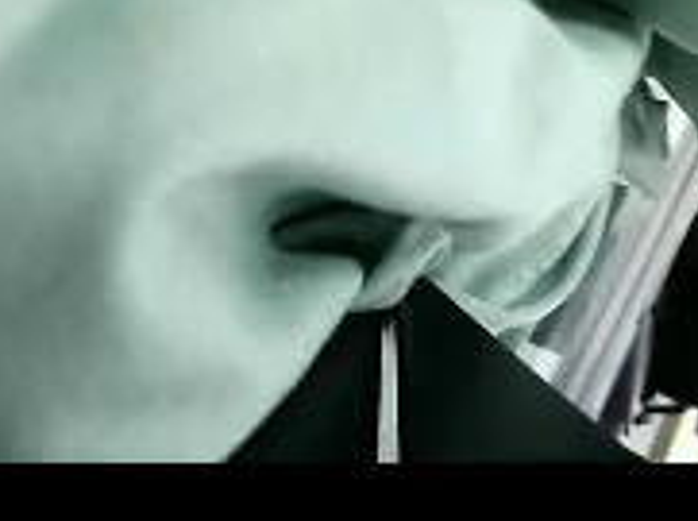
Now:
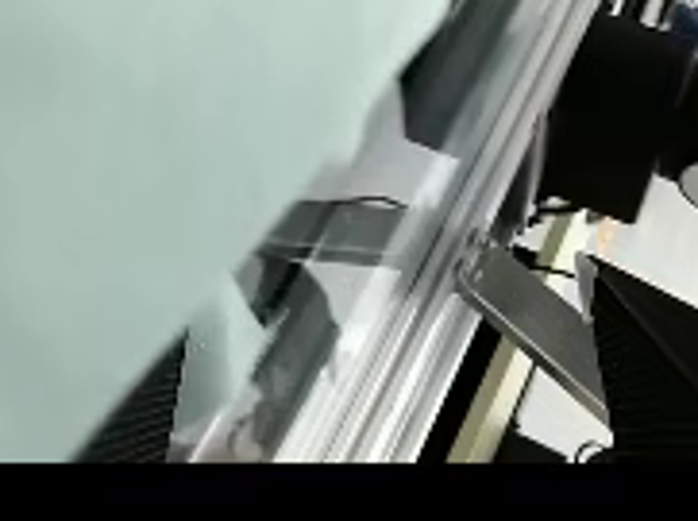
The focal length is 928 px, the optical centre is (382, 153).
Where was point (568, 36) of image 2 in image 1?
[670, 235]
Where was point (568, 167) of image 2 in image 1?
[676, 364]
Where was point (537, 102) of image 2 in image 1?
[641, 298]
